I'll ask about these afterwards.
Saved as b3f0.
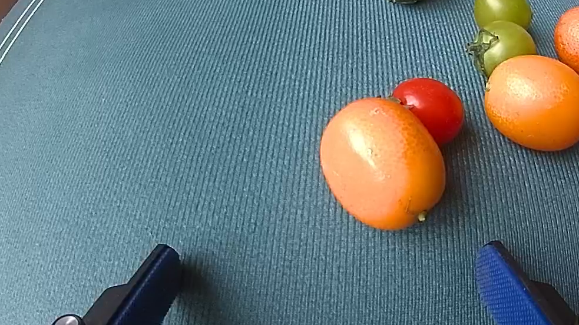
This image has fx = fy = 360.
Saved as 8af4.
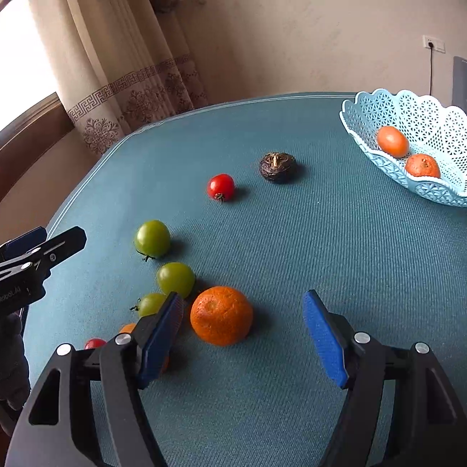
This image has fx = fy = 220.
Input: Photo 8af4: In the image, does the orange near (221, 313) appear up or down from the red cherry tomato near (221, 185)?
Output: down
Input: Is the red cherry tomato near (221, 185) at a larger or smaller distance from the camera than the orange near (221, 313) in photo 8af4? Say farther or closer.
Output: farther
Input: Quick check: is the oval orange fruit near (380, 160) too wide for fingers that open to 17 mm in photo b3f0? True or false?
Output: true
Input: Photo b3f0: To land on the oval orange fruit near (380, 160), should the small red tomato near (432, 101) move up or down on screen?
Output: down
